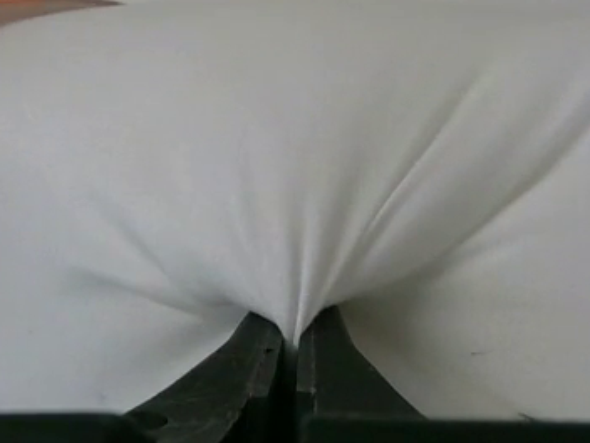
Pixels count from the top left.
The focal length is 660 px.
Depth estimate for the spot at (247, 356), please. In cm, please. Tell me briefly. The distance from the camera to the spot at (247, 356) is 10.0 cm.
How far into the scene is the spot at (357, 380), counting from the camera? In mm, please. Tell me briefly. The z-distance from the camera to the spot at (357, 380) is 90 mm.
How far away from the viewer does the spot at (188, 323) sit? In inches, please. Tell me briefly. The distance between the lens and the spot at (188, 323) is 6.5 in.
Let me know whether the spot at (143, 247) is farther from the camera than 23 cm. Nope.
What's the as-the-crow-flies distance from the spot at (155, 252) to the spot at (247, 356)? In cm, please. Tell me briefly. distance from the spot at (155, 252) to the spot at (247, 356) is roughly 7.8 cm
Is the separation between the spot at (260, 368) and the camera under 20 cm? Yep.
